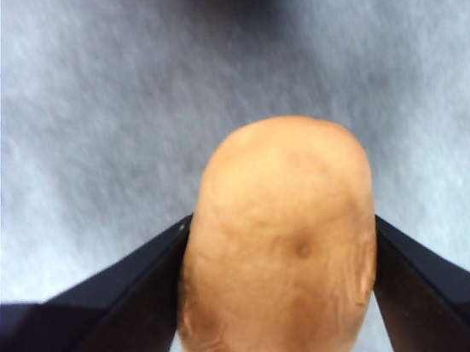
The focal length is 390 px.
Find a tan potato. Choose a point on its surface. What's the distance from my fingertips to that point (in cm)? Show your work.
Where the fingertips would meet: at (278, 226), depth ≈ 13.3 cm
Tan potato: at (277, 279), depth ≈ 8.7 cm
Forward = object depth − fingertip depth = 8.7 − 13.3 = -4.6 cm
Right of the fingertips ≈ 0.0 cm
Down from the fingertips ≈ 0.3 cm
Total distance = √(forward² + right² + down²) = √((-4.6)² + 0.0² + 0.3²) = 4.6 cm
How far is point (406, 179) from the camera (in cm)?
14.9
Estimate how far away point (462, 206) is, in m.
0.151
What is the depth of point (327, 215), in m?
0.090
